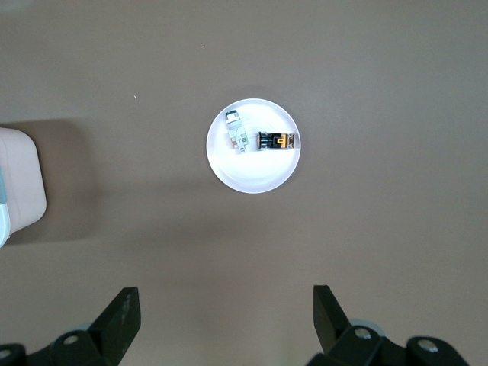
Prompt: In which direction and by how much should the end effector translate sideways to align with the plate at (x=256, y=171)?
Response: Best guess: 37 millimeters to the right.

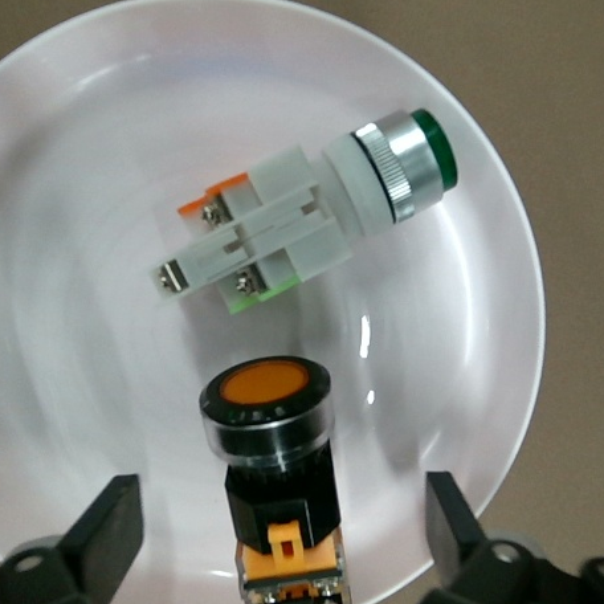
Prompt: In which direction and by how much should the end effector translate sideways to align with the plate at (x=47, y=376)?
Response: Best guess: 74 millimeters to the left.

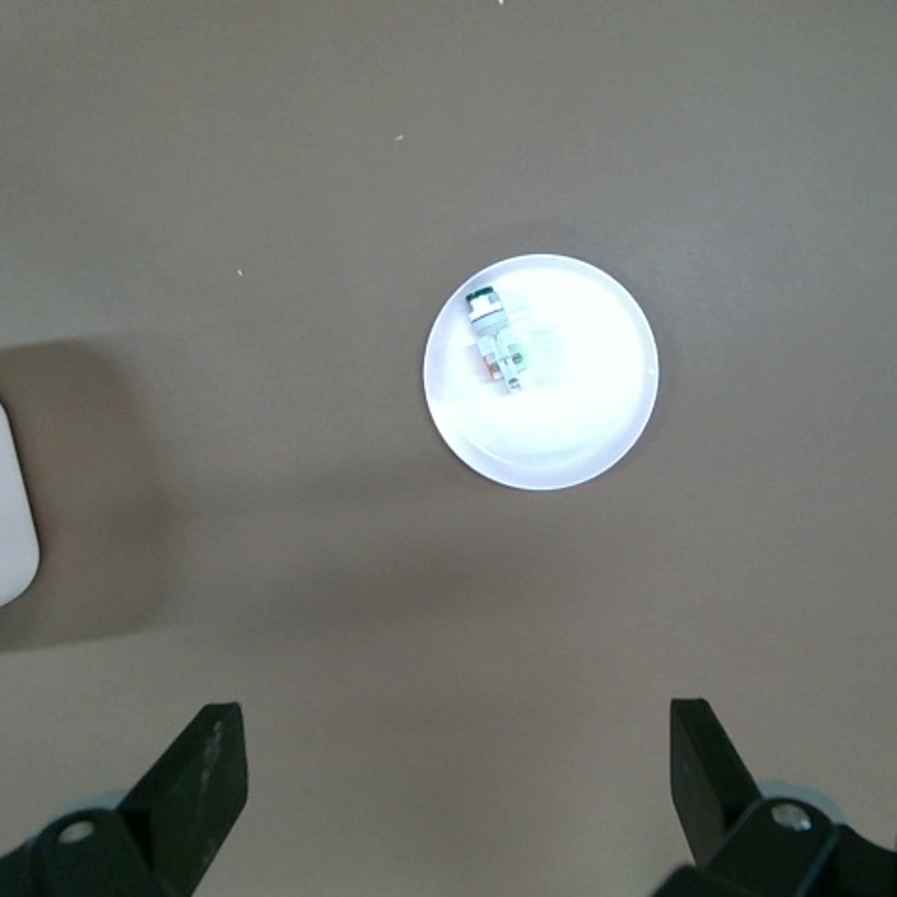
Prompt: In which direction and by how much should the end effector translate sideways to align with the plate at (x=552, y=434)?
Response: Best guess: 53 millimeters to the right.

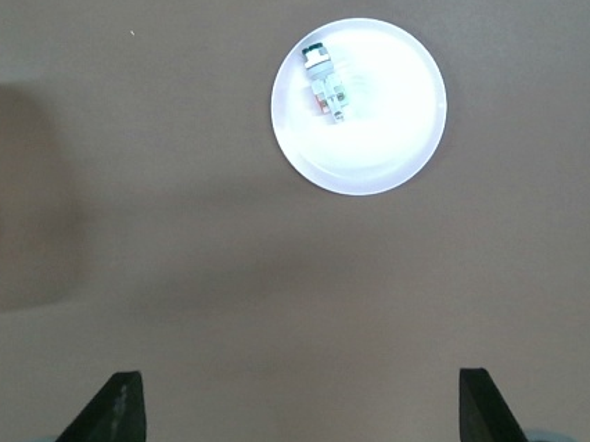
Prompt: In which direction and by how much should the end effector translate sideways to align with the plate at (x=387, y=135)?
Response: Best guess: 69 millimeters to the right.

